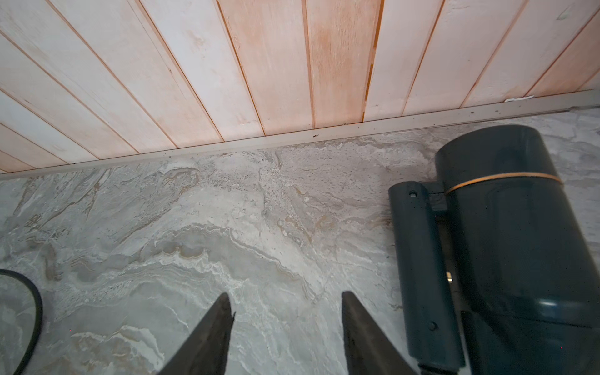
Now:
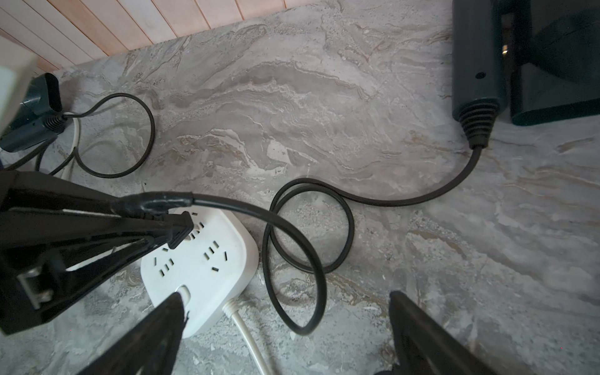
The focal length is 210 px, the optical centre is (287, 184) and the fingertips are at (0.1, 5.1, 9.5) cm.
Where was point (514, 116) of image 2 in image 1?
out of view
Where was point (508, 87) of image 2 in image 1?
[462, 333]
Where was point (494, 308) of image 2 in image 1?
out of view
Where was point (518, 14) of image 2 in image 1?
[455, 238]
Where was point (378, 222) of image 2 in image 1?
out of view
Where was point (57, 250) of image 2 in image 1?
out of view
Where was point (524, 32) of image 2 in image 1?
[466, 266]
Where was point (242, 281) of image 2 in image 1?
out of view
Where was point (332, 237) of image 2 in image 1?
out of view
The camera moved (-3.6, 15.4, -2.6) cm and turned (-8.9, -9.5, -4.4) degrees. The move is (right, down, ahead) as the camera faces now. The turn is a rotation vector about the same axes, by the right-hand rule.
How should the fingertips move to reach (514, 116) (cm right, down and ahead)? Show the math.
Match in image 1: out of view, so can't triangulate
Depth by eye ≈ 15.5 cm
Right of the camera ≈ 16.9 cm
Down from the camera ≈ -4.7 cm
Offset = (right, down, depth) − fingertips = (16.9, -4.7, 15.5) − (0.1, 5.1, 9.5) = (16.8, -9.8, 6.0) cm
Between the fingers? no
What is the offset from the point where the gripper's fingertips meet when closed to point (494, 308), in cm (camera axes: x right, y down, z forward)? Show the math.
Match in image 1: out of view, so can't triangulate
Depth by eye ≈ 14.3 cm
Right of the camera ≈ 14.2 cm
Down from the camera ≈ 7.9 cm
Offset = (right, down, depth) − fingertips = (14.2, 7.9, 14.3) − (0.1, 5.1, 9.5) = (14.1, 2.8, 4.8) cm
Between the fingers? no
